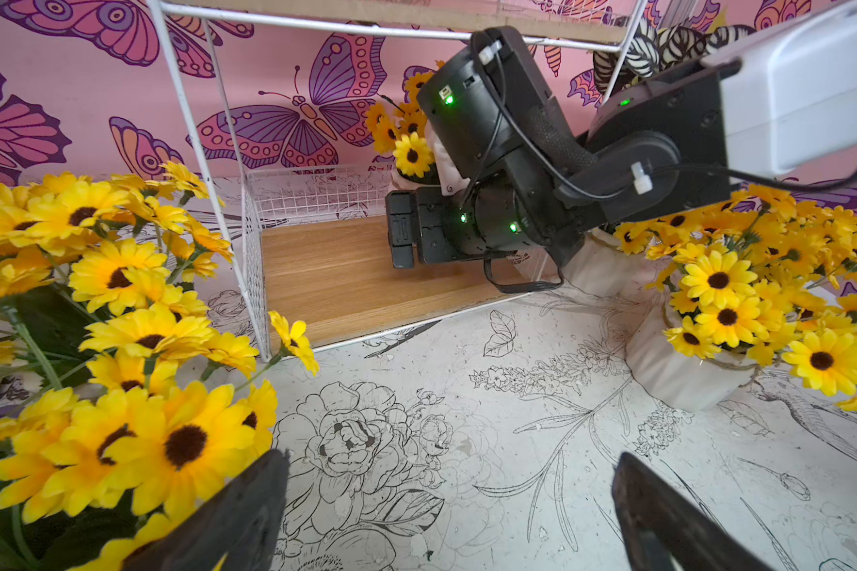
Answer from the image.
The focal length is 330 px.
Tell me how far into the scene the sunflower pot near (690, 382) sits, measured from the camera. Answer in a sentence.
The camera is 28.9 cm from the sunflower pot near (690, 382).
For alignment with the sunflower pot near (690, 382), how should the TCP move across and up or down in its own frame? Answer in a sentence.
In gripper coordinates, pointing the fingers straight at the sunflower pot near (690, 382) calls for a shift of 21.3 cm right and 11.5 cm down.
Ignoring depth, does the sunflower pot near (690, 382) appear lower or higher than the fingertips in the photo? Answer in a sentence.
The sunflower pot near (690, 382) is higher in the photo.
